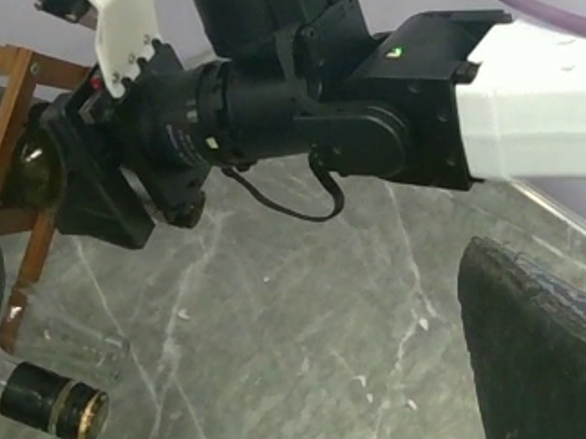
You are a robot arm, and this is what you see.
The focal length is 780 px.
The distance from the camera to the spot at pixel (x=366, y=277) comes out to 677 millimetres.
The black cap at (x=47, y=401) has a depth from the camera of 396 millimetres.
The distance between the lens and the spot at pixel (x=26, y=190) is 502 millimetres.
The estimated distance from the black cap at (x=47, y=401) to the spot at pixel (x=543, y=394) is 334 millimetres.
